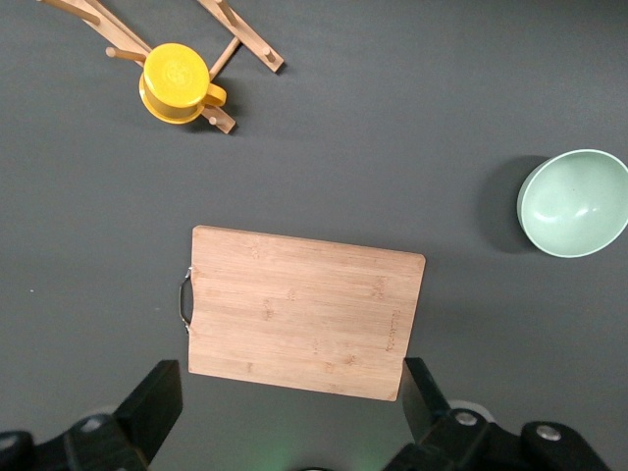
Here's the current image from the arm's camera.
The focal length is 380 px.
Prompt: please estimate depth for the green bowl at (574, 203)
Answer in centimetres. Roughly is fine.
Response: 51 cm

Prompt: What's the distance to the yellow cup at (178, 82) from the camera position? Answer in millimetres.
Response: 401 mm

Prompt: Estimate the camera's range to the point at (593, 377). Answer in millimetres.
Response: 578 mm

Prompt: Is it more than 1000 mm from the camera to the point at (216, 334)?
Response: no

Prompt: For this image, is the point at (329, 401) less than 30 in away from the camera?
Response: yes

